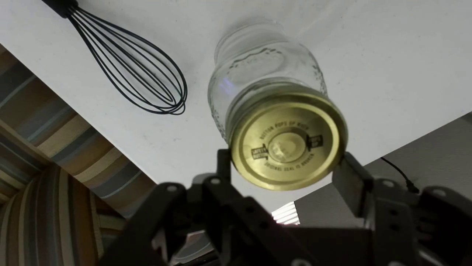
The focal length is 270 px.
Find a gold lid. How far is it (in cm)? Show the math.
Pixel: (289, 136)
Opposite edges: (231, 152), (345, 124)
Apparent size = sqrt((345 - 231)^2 + (152 - 124)^2) = 117 px
Actual size: about 6.4 cm
Depth = focal length * actual size / apparent size = 270 * 6.4 / 117 = 14.8 cm
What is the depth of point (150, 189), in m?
0.47
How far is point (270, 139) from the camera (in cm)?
15.1
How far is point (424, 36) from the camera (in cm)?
30.4
